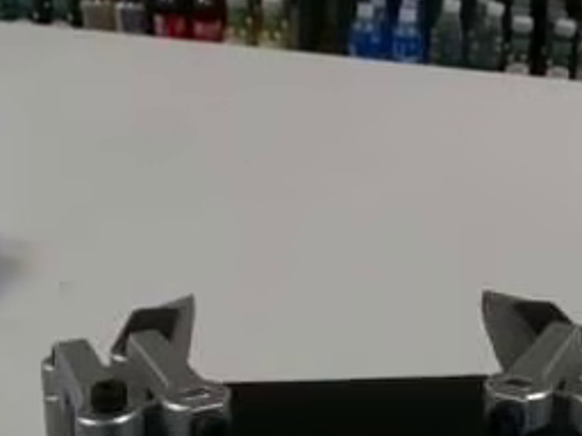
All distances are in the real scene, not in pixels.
Q: Distance, the spot at pixel (444, 266) to the spot at pixel (205, 169)?
A: approx. 17.0 cm
Q: Distance, the spot at pixel (417, 14) to the spot at pixel (71, 216)?
A: approx. 111.9 cm
Q: Distance, the spot at pixel (14, 96) to the spot at pixel (449, 369)?
A: approx. 38.7 cm
Q: the depth at the spot at pixel (205, 169)?
A: approx. 48.9 cm
Q: Is the spot at pixel (298, 298) more distant from the camera than 30 cm? Write 1 for yes and 0 for no.
A: 1
Q: What distance is the spot at pixel (417, 14) from the camera at?
A: approx. 142.6 cm
Q: What's the distance from my viewpoint to the spot at pixel (444, 266)?
A: approx. 40.9 cm
